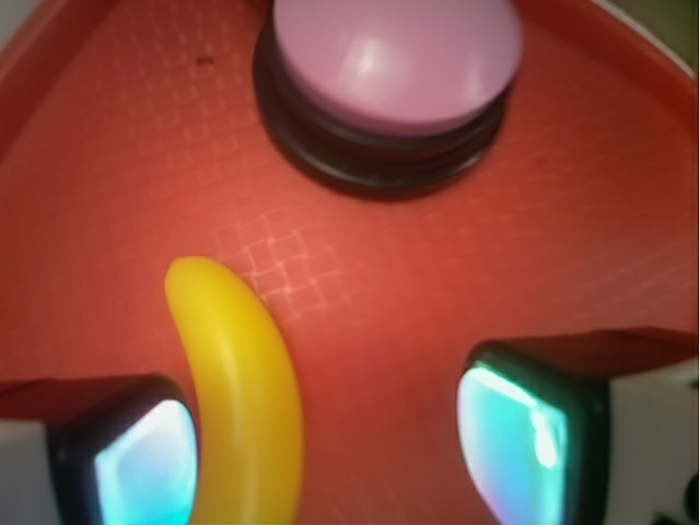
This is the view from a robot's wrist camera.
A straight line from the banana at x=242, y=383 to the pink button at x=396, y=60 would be 9 cm long.
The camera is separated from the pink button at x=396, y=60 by 9 cm.
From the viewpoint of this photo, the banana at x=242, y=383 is 9 cm away.
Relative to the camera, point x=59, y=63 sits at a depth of 12 cm.
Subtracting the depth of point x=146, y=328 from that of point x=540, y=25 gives 3 cm.
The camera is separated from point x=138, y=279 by 11 cm.
